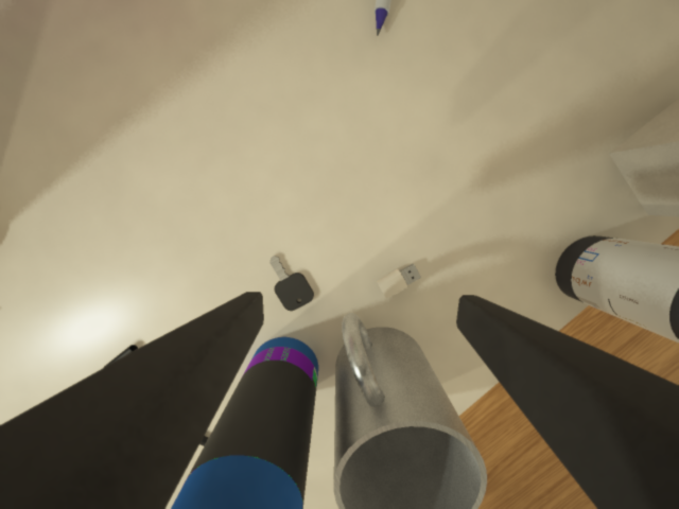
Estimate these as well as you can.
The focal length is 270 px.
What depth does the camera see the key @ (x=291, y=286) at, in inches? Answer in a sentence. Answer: The key @ (x=291, y=286) has a depth from the camera of 8.0 in.
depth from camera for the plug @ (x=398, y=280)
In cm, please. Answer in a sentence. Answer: The distance from the camera to the plug @ (x=398, y=280) is 19.8 cm.
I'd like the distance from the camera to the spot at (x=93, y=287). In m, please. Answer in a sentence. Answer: The spot at (x=93, y=287) sits 0.207 m from the camera.
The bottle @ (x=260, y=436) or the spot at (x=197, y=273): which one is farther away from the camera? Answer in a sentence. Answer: Of the bottle @ (x=260, y=436) and the spot at (x=197, y=273), the one with the larger depth is the spot at (x=197, y=273).
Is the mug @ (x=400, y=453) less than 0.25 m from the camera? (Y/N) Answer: Y
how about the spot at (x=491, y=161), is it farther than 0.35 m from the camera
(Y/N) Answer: N
